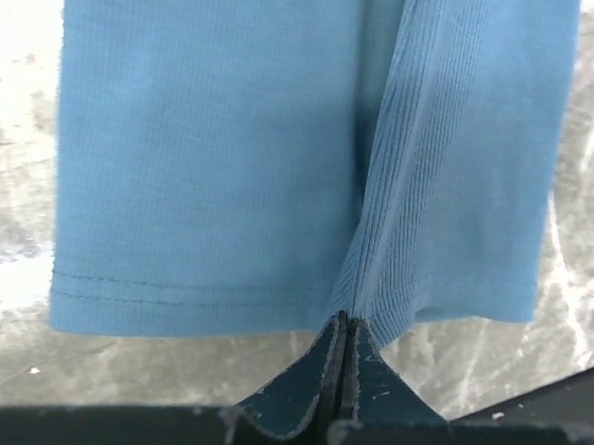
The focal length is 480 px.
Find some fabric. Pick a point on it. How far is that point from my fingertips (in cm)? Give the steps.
Where the fingertips would meet: pixel (350, 329), depth ~ 14.9 cm
Fabric: pixel (291, 149), depth ~ 15.9 cm
Forward = object depth - fingertip depth = 15.9 - 14.9 = 1.0 cm
Right of the fingertips ~ -2.0 cm
Down from the fingertips ~ -5.8 cm
Straight-line distance = sqrt(forward**2 + right**2 + down**2) = sqrt(1.0**2 + (-2.0)**2 + (-5.8)**2) = 6.2 cm
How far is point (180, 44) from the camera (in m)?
0.142
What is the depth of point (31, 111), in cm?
13.4
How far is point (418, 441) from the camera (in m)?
0.033
